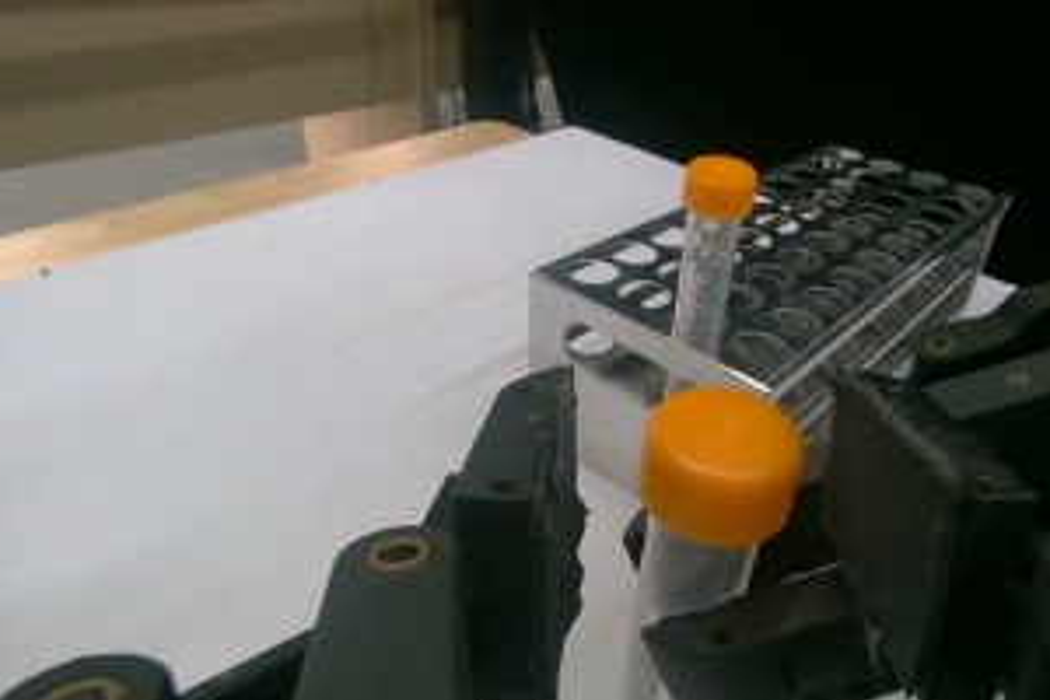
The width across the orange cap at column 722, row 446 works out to nineteen millimetres.
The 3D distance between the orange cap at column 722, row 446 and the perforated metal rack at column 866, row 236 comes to two hundred fifty-seven millimetres.
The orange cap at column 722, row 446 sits ninety-seven millimetres from the camera.
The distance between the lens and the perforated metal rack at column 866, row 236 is three hundred twenty-three millimetres.
